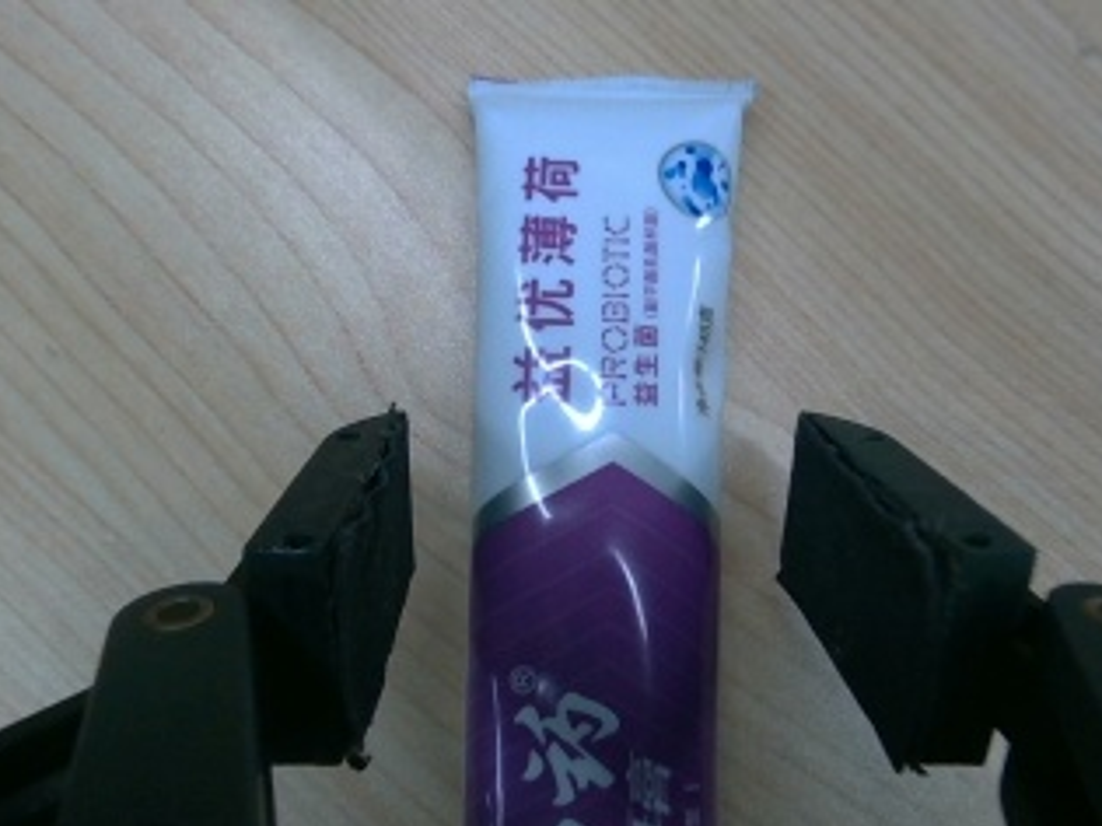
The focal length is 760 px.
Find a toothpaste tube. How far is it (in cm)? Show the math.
Location: (606, 152)
Edge pixels: (479, 458), (720, 459)
Apparent size = √((720 - 479)² + (459 - 458)²) = 241 px
Physical size ≈ 3.4 cm
Depth = focal length · physical size / apparent size = 760 · 3.4 / 241 = 10.7 cm
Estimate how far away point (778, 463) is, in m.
0.123
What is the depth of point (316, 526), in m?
0.070
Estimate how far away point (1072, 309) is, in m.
0.125
